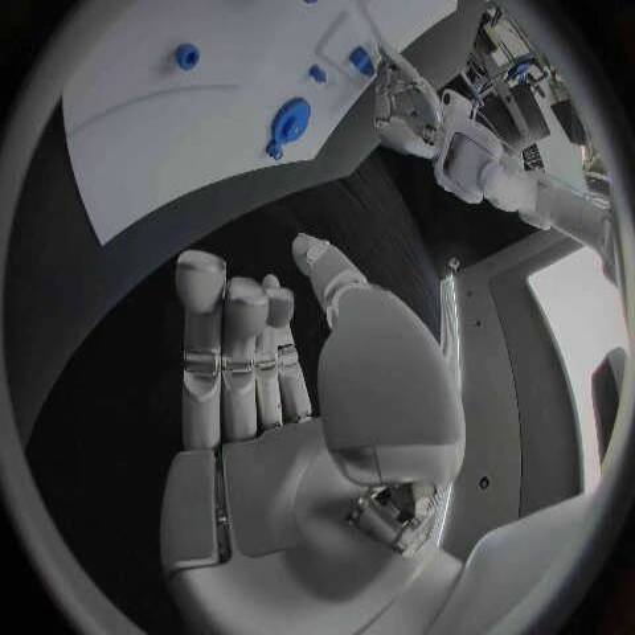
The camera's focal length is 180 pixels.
Estimate the true distance between pixel 299,144 and pixel 462,282. [centimeters] Return JSON.
Answer:
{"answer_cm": 305.9}
Distance of pixel 380,240 relative to pixel 211,156, in centimeters? Return JSON.
Answer:
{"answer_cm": 149.8}
Relative to the camera, is pixel 211,156 farther off than pixel 380,240? Return JSON.
Answer:
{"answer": false}
i need the depth for pixel 462,282
[centimeters] Return JSON.
Answer:
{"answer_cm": 218.4}
What depth does the camera see pixel 192,222 at, in centimeters? Return JSON.
Answer:
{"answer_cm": 21.6}
